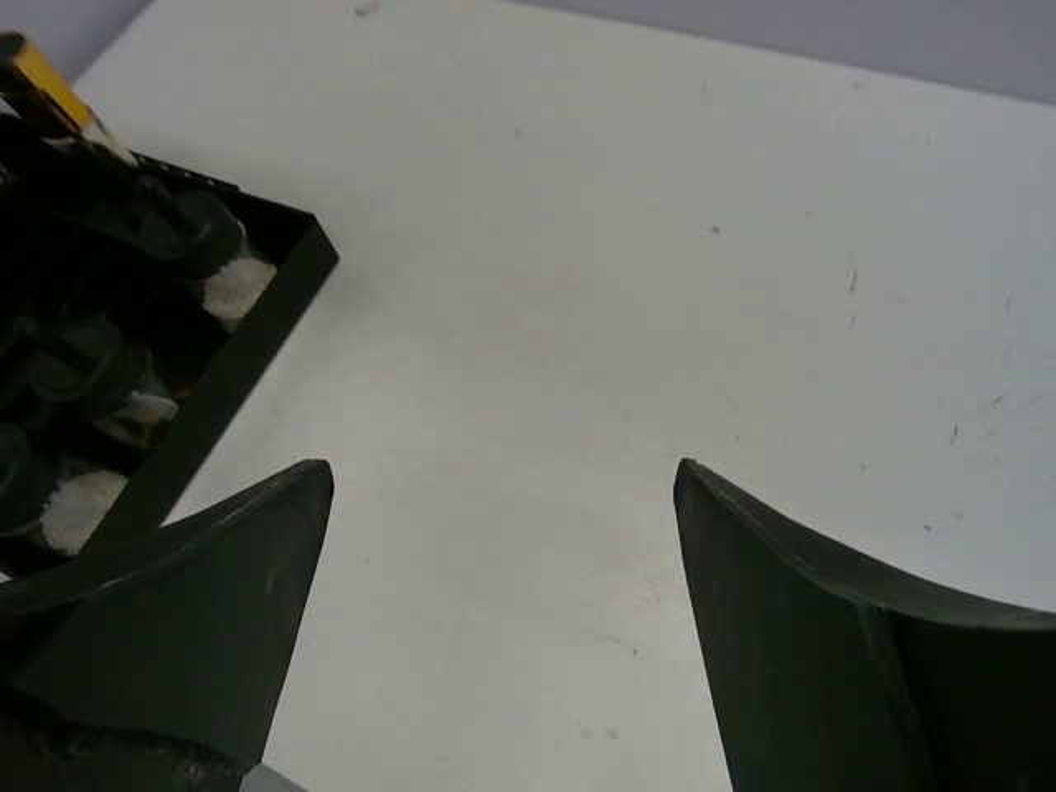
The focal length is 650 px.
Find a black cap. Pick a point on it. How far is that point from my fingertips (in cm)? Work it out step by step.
Where the fingertips would meet: at (501, 478), depth ≈ 14.9 cm
Black cap: at (96, 378), depth ≈ 39.6 cm
Forward = object depth − fingertip depth = 39.6 − 14.9 = 24.7 cm
Right of the fingertips ≈ -26.2 cm
Down from the fingertips ≈ -3.3 cm
Straight-line distance = √(forward² + right² + down²) = √(24.7² + (-26.2)² + (-3.3)²) = 36.2 cm
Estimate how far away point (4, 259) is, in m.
0.566
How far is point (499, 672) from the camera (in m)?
0.400
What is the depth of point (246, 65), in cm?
68.1
